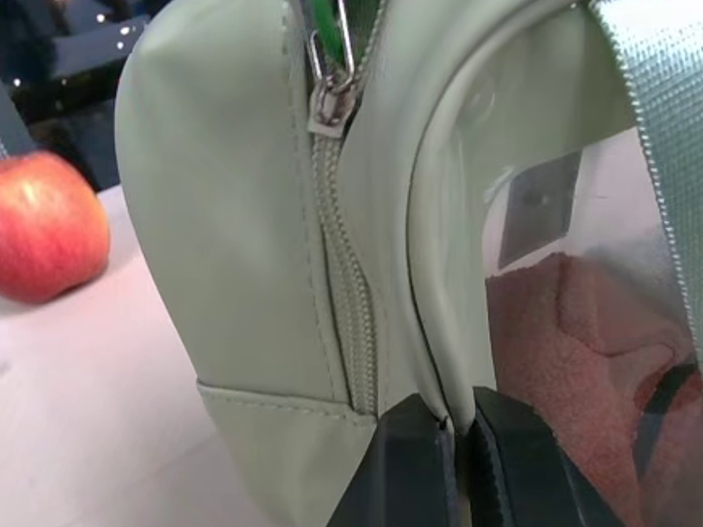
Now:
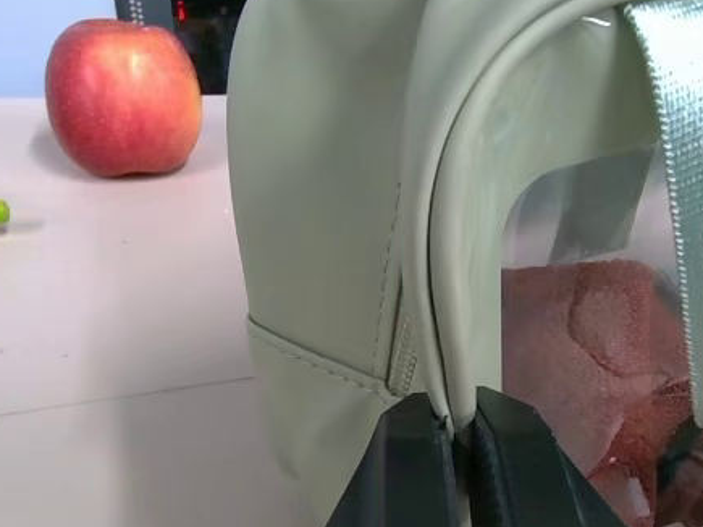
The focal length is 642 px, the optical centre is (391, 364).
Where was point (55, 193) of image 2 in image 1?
[5, 333]
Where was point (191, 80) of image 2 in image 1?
[85, 187]
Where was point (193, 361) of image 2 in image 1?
[196, 424]
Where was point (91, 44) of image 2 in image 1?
out of view
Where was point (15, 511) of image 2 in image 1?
out of view
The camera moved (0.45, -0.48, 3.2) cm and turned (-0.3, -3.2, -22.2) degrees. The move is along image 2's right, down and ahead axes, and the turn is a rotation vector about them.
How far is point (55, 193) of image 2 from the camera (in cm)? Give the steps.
Same point in image 1: (5, 333)
Lens distortion: small
With the camera's turn undone = (5, 333) rotated by (0.3, 3.2, 22.2) degrees = (90, 198)
Disparity in x = 90 - 55 = 35 px
Pixels from centre = 90 - 391 = -301 px
Depth = (focal length · move right - pixels from centre · move ahead) / disparity = (642 · 0.45 - (-301) · 3.2) / 35 = (288.9 - (-963.2)) / 35 = 1252.1 / 35 = 35.8 cm
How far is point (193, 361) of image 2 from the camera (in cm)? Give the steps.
Same point in image 1: (196, 424)
Lens distortion: small
With the camera's turn undone = (196, 424) rotated by (0.3, 3.2, 22.2) degrees = (226, 350)
Disparity in x = 226 - 193 = 33 px
Pixels from centre = 226 - 391 = -165 px
Depth = (focal length · move right - pixels from centre · move ahead) / disparity = (642 · 0.45 - (-165) · 3.2) / 33 = (288.9 - (-528)) / 33 = 816.9 / 33 = 24.8 cm
